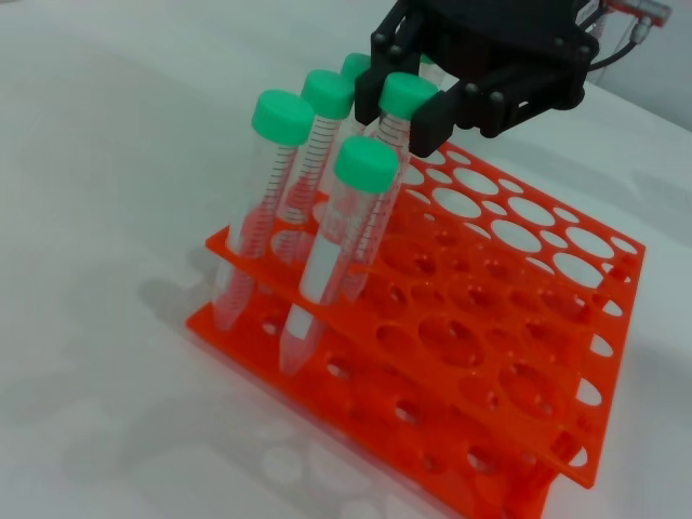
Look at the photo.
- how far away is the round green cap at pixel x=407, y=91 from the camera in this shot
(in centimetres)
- 24.1 centimetres
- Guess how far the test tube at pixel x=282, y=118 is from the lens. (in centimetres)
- 21.9 centimetres
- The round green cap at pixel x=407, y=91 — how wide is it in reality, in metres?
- 0.016 metres
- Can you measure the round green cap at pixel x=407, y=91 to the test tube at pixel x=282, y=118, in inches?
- 2.0 inches
